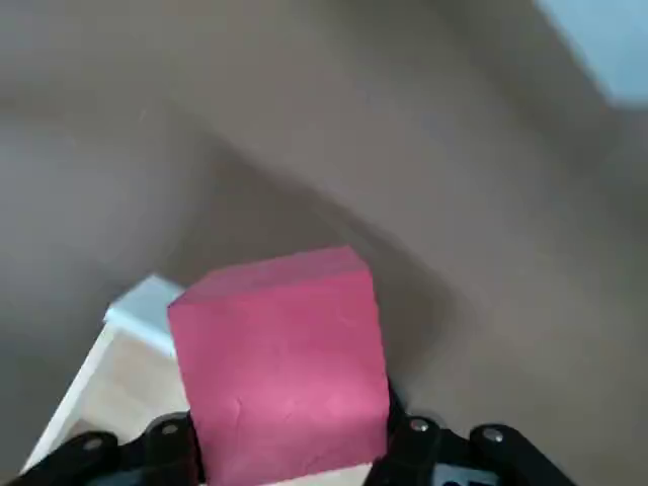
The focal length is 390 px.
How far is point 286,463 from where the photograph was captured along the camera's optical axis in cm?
11.3

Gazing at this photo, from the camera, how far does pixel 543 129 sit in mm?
393

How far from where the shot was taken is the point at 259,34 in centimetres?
36.4

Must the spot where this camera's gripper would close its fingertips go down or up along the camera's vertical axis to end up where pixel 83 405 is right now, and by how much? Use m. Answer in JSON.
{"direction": "down", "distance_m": 0.127}

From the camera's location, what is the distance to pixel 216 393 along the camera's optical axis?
109mm

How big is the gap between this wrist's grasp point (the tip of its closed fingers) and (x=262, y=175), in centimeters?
28.0

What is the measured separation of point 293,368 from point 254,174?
1.034 feet

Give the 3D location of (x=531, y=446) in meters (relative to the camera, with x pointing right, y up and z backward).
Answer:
(0.049, -0.048, -0.093)

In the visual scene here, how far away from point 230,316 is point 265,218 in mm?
311

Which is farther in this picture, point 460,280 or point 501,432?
point 460,280

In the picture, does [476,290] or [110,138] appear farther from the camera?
[476,290]

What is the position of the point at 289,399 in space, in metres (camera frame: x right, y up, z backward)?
(-0.010, -0.044, -0.111)

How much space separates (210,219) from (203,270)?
58mm

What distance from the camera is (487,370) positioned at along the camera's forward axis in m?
0.469

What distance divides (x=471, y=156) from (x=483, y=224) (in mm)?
74

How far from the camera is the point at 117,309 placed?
9.35 inches

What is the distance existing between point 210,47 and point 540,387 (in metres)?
0.530

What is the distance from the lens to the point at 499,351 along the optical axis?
0.463 metres

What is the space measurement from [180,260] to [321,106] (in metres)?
0.219

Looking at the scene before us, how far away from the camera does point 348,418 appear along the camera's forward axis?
11.2cm

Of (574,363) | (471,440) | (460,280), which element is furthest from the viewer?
(574,363)

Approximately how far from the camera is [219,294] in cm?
11.1

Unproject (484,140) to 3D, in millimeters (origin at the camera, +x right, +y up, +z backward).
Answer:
(161, 106, -395)

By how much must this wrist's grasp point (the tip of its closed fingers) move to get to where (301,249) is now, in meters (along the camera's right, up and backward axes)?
(-0.017, 0.049, -0.267)

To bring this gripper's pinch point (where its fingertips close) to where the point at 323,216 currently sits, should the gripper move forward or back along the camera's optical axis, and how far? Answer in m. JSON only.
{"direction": "forward", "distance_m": 0.257}

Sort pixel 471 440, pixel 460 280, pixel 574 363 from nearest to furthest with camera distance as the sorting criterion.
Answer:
pixel 471 440, pixel 460 280, pixel 574 363

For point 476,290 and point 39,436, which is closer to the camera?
point 476,290
